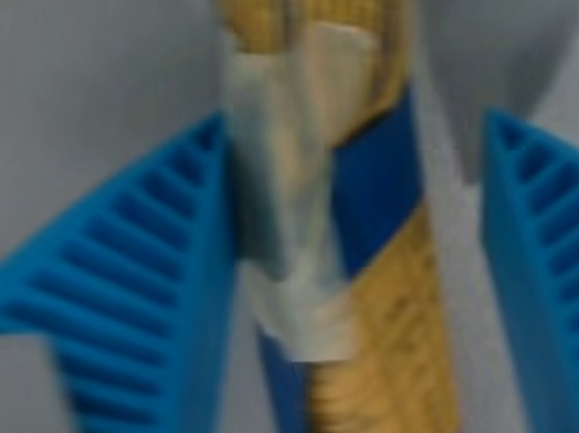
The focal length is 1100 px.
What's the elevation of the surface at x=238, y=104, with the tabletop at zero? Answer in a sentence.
Measured up from the tabletop, the surface at x=238, y=104 is at 31 mm.
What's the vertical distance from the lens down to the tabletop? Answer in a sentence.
The lens's height over the tabletop is 188 mm.
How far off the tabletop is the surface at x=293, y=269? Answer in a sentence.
The surface at x=293, y=269 is 35 mm above the tabletop.
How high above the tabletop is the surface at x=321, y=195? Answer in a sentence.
Relative to the tabletop, the height of the surface at x=321, y=195 is 32 mm.
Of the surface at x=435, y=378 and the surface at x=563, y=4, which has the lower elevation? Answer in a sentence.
Of the surface at x=435, y=378 and the surface at x=563, y=4, the surface at x=563, y=4 is lower.
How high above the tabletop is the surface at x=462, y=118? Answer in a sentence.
Measured up from the tabletop, the surface at x=462, y=118 is at 0 mm.
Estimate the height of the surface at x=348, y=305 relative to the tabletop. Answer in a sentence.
The surface at x=348, y=305 is 33 mm above the tabletop.
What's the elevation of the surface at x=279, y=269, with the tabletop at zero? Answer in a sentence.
The surface at x=279, y=269 is 34 mm above the tabletop.
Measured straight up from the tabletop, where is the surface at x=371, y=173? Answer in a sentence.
The surface at x=371, y=173 is 28 mm above the tabletop.
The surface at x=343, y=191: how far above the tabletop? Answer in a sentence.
Relative to the tabletop, the height of the surface at x=343, y=191 is 31 mm.
